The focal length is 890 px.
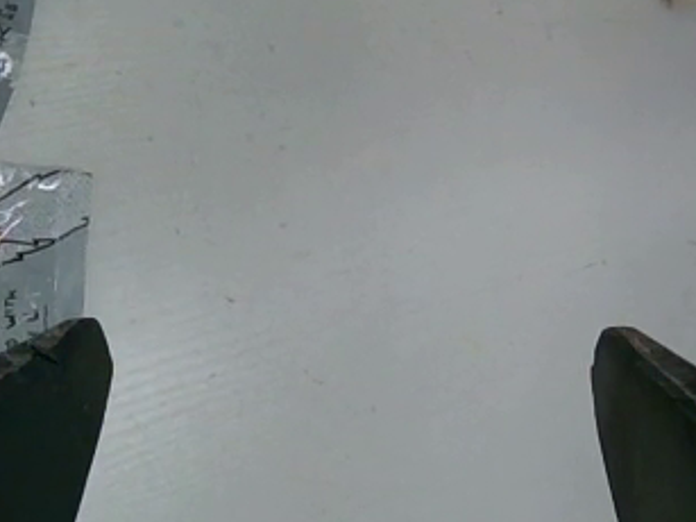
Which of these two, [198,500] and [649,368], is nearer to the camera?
[649,368]

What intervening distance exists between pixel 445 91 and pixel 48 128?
7.53 inches

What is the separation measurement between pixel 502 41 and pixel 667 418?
14.06 inches

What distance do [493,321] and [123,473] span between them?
202mm

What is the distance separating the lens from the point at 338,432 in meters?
0.380

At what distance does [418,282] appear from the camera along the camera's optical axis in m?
0.408

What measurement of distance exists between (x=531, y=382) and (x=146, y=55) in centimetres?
26.1

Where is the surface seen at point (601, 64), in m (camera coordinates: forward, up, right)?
(0.496, 0.111, 0.144)

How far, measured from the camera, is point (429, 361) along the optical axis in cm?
41.4

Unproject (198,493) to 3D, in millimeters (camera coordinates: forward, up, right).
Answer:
(337, -87, -56)

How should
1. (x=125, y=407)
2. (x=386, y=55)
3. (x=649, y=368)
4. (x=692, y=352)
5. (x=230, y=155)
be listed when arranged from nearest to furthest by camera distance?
1. (x=649, y=368)
2. (x=125, y=407)
3. (x=230, y=155)
4. (x=386, y=55)
5. (x=692, y=352)

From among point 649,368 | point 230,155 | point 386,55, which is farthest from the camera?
point 386,55

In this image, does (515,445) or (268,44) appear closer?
(268,44)

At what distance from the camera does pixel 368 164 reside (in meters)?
0.386

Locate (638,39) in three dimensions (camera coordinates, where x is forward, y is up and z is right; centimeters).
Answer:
(52.0, 13.1, 17.3)

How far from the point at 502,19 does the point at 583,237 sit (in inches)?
5.10

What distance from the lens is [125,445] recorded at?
317 mm

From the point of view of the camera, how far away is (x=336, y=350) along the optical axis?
1.239ft

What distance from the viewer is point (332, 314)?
376 millimetres

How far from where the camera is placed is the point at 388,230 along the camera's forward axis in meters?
0.395

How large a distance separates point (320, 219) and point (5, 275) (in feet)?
0.434

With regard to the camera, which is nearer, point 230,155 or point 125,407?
point 125,407

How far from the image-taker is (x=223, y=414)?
0.342 metres
